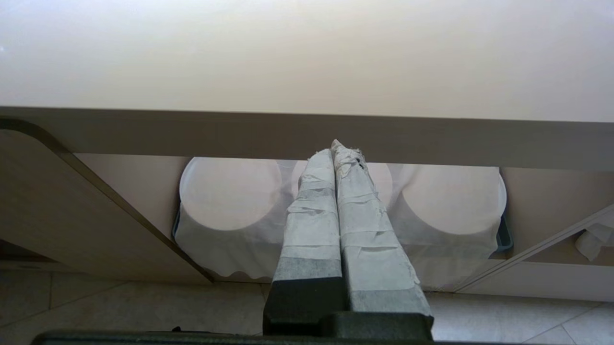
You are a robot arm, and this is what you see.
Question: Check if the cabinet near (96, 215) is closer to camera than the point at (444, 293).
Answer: Yep

